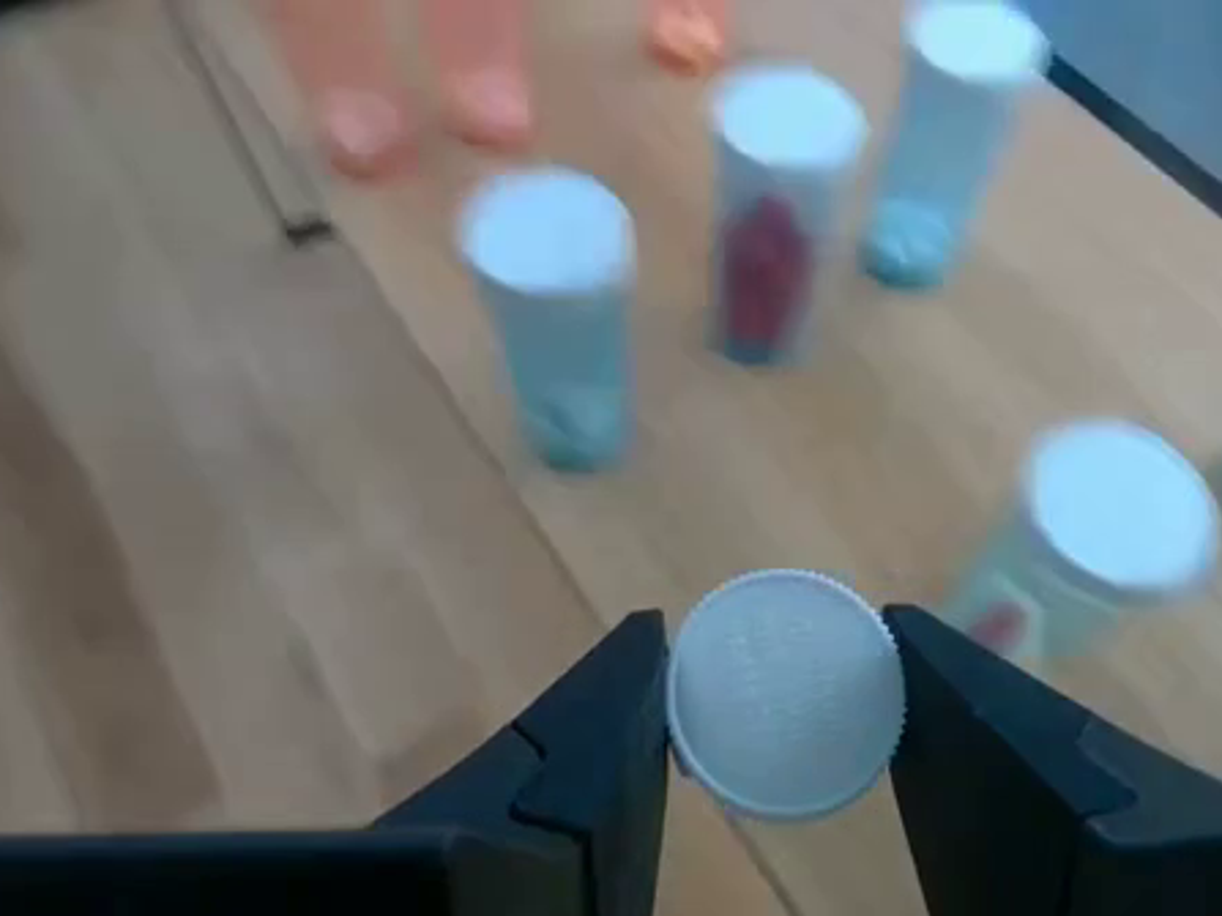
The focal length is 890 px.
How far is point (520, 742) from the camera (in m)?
0.071
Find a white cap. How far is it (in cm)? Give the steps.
Pixel: (785, 684)
Endpoints: (785, 572), (785, 818)
Size in the image = 818 - 572 = 246 px
True size ≈ 2.6 cm
Depth = focal length · true size / size in the image = 890 · 2.6 / 246 = 9.4 cm
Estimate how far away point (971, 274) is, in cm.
22.3
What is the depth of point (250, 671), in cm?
31.6
